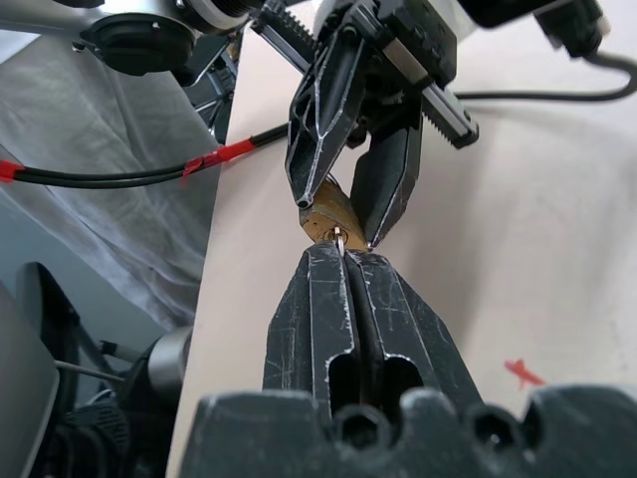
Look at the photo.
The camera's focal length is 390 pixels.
What distance separates the spot at (311, 60) from the camera in inches?
Answer:
approx. 6.1 inches
the spot at (612, 319) further from lens than the spot at (434, 409)
Reply YES or NO.
Answer:
YES
What's the depth of the spot at (530, 416) in this frame in inches?
Answer:
approx. 1.9 inches
